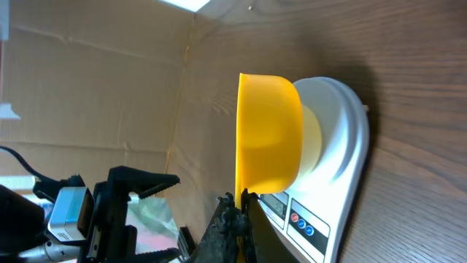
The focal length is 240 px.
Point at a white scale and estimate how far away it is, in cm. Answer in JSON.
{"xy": [307, 210], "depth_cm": 29.2}
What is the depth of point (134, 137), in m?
0.982
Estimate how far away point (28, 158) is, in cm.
86.3
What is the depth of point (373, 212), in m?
0.242
